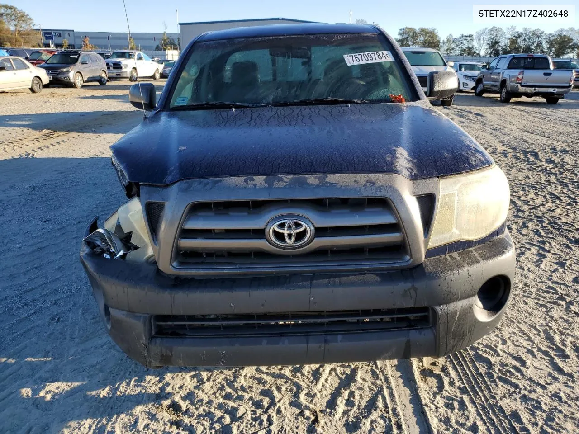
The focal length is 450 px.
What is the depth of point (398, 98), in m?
3.13
